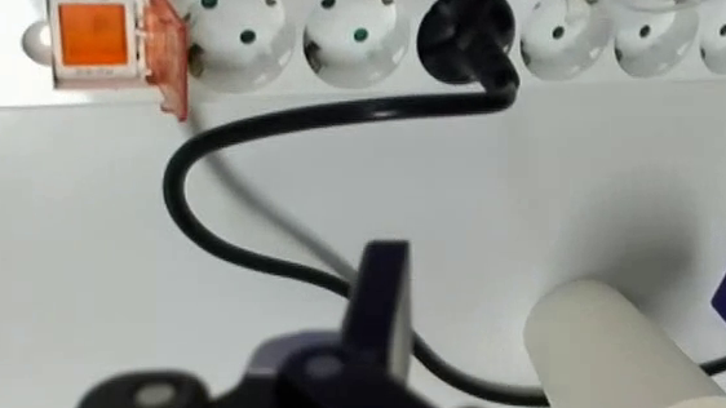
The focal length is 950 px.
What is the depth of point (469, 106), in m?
0.299
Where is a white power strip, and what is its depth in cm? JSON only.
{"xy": [300, 8], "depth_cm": 32.7}
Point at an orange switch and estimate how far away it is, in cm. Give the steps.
Pixel: (93, 23)
Opposite edges: (94, 3), (94, 66)
Size in the image = 66 - 3 = 63 px
Physical size ~ 2.1 cm
Distance from the camera = focal length * physical size / size in the image = 950 * 2.1 / 63 = 31.7 cm
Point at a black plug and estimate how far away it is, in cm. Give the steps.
Pixel: (466, 27)
Opposite edges: (416, 40), (513, 40)
Size in the image = 513 - 416 = 97 px
Physical size ~ 3.6 cm
Distance from the camera = focal length * physical size / size in the image = 950 * 3.6 / 97 = 35.3 cm
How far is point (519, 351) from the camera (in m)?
0.516
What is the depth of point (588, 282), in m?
0.505
